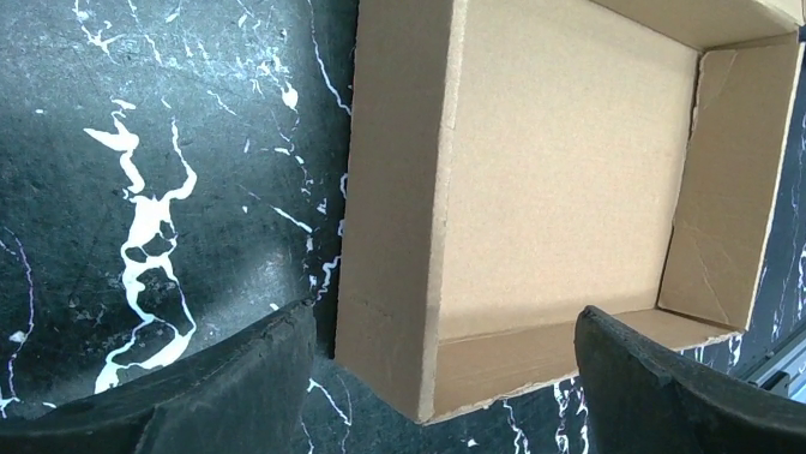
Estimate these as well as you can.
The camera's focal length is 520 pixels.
1. How far laterally do the gripper fingers have to travel to be aligned with the box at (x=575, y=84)? Use a full sentence.
Laterally, the box lies away from the gripper tips by 2.7 in to the right.
2. Give me the range from the camera to the box. Use a full sentence.
The estimated depth of the box from the camera is 10.9 in.
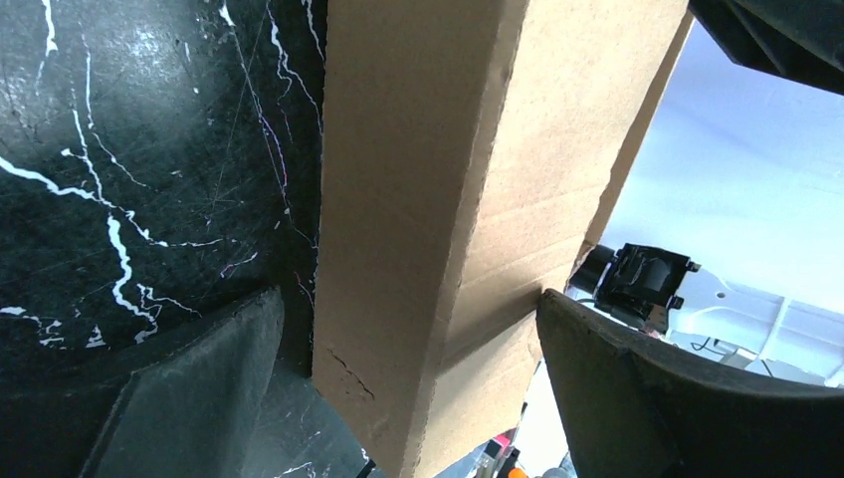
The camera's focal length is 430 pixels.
3. How far laterally do the gripper fingers have to travel to be aligned with the box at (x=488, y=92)? Use a full sentence.
Laterally, the box lies away from the gripper tips by 0.7 in to the right.
4. Give me the range from the camera to the box. Use a full sentence.
The estimated depth of the box from the camera is 3.3 in.
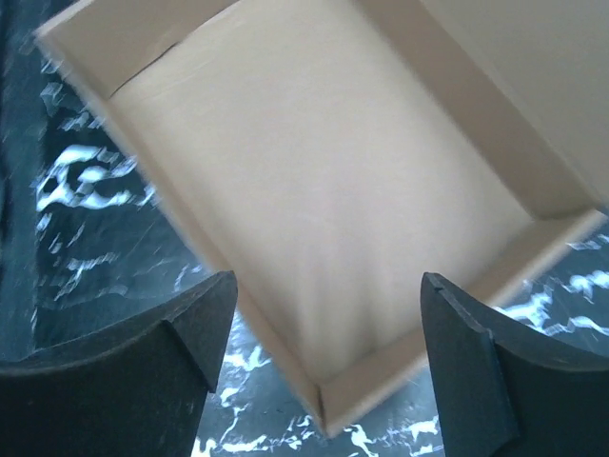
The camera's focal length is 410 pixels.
5. How far laterally do the gripper fingers have to travel to be aligned with the box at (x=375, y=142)? Use a full sentence.
Laterally, the box lies away from the gripper tips by 1.1 in to the right.
6. Give me the range from the camera to the box. Use a full sentence.
The estimated depth of the box from the camera is 11.0 in.
